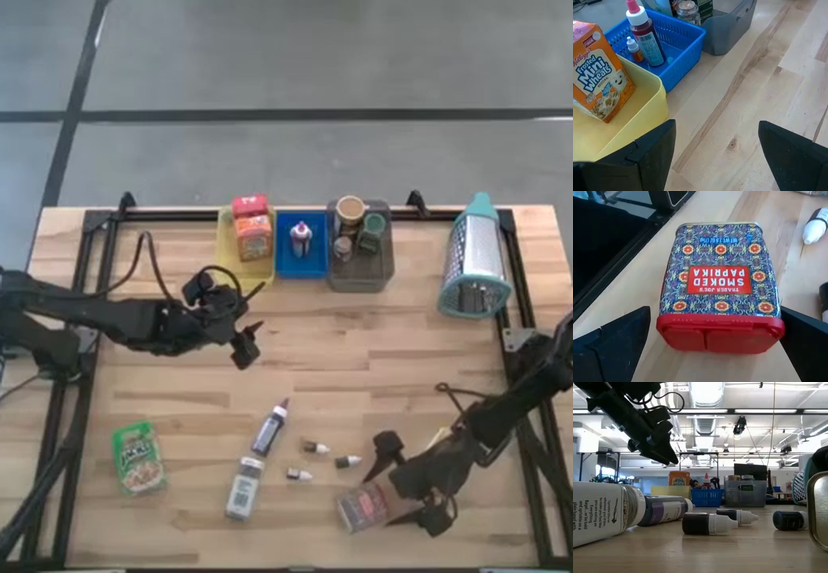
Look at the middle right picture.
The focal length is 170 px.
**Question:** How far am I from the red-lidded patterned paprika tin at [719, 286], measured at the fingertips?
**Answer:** 2.1 centimeters

